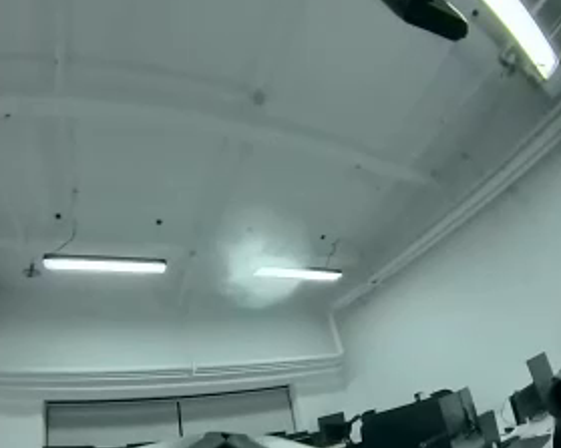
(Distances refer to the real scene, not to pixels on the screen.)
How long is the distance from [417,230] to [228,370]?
3185 mm

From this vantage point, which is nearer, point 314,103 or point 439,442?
point 439,442

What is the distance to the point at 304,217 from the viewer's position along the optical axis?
3.794 metres

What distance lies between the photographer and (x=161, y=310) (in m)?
3.850

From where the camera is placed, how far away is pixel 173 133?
2493 millimetres

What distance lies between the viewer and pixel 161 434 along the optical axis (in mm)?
3184

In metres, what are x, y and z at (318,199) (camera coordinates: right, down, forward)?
(0.446, -0.285, 3.615)

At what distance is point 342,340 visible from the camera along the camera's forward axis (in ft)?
16.031

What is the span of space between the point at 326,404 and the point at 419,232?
3030mm

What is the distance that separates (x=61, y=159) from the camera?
2.261m

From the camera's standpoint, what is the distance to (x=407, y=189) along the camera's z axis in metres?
3.893

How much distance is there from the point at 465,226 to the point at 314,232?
188.5 cm

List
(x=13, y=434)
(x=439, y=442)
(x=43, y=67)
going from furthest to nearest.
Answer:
(x=13, y=434)
(x=43, y=67)
(x=439, y=442)

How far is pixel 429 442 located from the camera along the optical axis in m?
1.233

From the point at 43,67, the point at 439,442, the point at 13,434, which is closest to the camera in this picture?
the point at 439,442

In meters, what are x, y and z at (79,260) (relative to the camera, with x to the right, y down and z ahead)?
(-1.822, 0.273, 2.375)

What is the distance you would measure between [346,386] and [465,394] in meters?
3.729

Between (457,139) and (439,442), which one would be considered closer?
(439,442)

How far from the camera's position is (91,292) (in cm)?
354.0

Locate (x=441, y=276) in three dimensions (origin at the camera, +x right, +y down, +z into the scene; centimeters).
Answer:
(206.3, 59.8, 369.6)

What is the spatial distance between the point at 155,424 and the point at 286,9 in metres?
4.697

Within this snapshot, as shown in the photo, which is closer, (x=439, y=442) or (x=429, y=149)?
(x=439, y=442)

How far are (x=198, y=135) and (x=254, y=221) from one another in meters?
1.328
